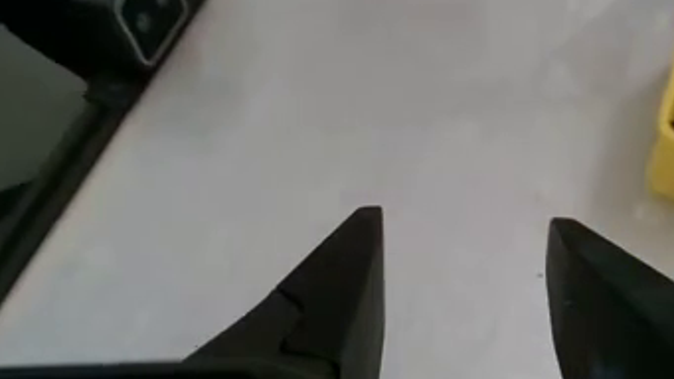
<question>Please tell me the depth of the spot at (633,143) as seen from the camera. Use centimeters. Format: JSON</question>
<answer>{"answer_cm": 30.7}</answer>
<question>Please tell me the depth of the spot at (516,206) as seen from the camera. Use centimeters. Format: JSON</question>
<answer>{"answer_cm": 29.2}</answer>
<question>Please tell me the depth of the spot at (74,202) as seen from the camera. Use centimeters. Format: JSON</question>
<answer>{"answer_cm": 29.8}</answer>
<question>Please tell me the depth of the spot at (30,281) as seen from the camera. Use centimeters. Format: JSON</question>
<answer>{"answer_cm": 28.0}</answer>
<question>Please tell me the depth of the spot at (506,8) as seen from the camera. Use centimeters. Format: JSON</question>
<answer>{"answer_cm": 34.9}</answer>
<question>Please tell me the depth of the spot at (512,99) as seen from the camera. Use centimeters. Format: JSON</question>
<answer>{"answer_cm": 32.1}</answer>
